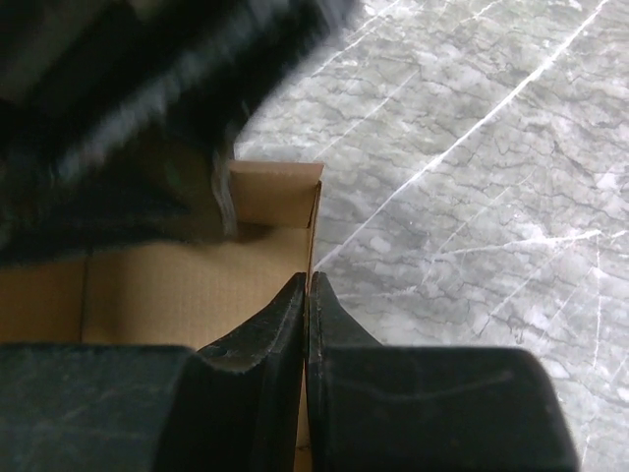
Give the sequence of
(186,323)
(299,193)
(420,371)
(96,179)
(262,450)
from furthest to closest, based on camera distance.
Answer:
(186,323)
(299,193)
(96,179)
(262,450)
(420,371)

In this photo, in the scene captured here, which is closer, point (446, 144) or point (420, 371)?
point (420, 371)

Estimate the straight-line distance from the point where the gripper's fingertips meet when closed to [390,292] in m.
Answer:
0.051

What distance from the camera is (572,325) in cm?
19.1

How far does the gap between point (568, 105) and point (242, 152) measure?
179 millimetres

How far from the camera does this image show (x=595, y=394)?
18.7cm

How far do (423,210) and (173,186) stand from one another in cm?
13.0

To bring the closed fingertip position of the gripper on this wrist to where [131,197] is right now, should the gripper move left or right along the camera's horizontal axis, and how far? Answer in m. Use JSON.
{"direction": "left", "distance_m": 0.042}

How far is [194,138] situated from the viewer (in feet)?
0.216

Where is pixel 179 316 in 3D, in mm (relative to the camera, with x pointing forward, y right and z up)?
(172, -64, -37)

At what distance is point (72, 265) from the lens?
16.5 centimetres

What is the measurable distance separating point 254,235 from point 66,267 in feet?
0.263

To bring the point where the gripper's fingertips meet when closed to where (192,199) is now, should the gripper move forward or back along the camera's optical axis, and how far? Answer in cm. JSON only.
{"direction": "back", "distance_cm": 4.6}

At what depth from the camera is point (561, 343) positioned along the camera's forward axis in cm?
18.9

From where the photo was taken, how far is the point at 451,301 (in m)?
0.185

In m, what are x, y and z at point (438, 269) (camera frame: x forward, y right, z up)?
(0.187, 0.057, -0.017)

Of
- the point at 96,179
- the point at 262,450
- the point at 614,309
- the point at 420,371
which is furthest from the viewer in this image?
the point at 614,309

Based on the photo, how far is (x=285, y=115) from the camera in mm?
190

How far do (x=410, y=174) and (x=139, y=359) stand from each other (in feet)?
0.576

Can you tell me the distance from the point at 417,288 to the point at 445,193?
5.0cm

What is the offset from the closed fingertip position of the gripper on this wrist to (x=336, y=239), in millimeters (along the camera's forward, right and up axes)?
(34, 12, 16)

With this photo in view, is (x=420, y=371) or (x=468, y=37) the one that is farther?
(x=468, y=37)

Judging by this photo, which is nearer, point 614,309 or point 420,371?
point 420,371

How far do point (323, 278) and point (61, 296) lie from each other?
11.1 centimetres

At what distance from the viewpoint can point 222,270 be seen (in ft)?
0.576

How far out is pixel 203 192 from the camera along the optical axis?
0.100 m

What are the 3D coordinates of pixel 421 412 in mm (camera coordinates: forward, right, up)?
(31, 8, -14)
